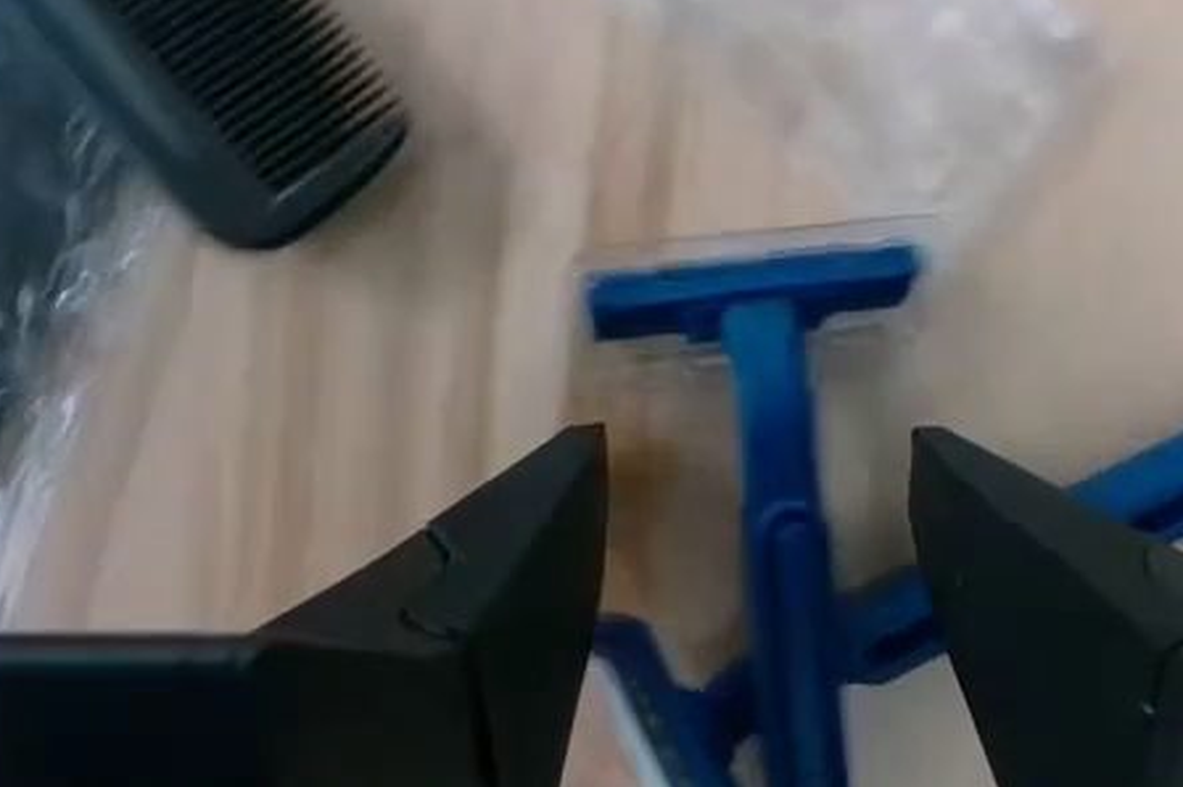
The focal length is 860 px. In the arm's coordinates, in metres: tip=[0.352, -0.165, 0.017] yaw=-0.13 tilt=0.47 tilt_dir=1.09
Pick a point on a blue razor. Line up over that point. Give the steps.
Blue razor: pixel (756, 365)
Where the gripper would land: (763, 478)
Gap right in the picture ≈ -0.003 m
Gap up in the picture ≈ 0.015 m
Picture right, in the arm's axes = (cos(yaw), sin(yaw)) = (cos(-0.13), sin(-0.13)) = (0.992, -0.130)
Picture up, in the arm's axes = (-sin(yaw), cos(yaw)) = (0.130, 0.992)
Move = gap right * picture right + gap up * picture up = -0.003 * (0.992, -0.130) + 0.015 * (0.130, 0.992) = (-0.001, 0.015) m
New position = tip + move = (0.352, -0.165) + (-0.001, 0.015) = (0.351, -0.150) m
Distance to move = sqrt((-0.001)^2 + 0.015^2) = 0.015 m
Lined up already (within 0.02 m)? 0.015 < 0.02, so yes
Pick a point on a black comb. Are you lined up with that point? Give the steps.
Black comb: pixel (180, 6)
Where the gripper would land: (763, 478)
Gap right in the picture ≈ -0.070 m
Gap up in the picture ≈ 0.054 m
Picture right, in the arm's axes = (cos(yaw), sin(yaw)) = (cos(-0.13), sin(-0.13)) = (0.992, -0.130)
Picture up, in the arm's axes = (-sin(yaw), cos(yaw)) = (0.130, 0.992)
Move = gap right * picture right + gap up * picture up = -0.070 * (0.992, -0.130) + 0.054 * (0.130, 0.992) = (-0.062, 0.063) m
New position = tip + move = (0.352, -0.165) + (-0.062, 0.063) = (0.290, -0.102) m
Distance to move = sqrt((-0.062)^2 + 0.063^2) = 0.088 m
Lined up (within 0.02 m)? 0.088 >= 0.02, so no
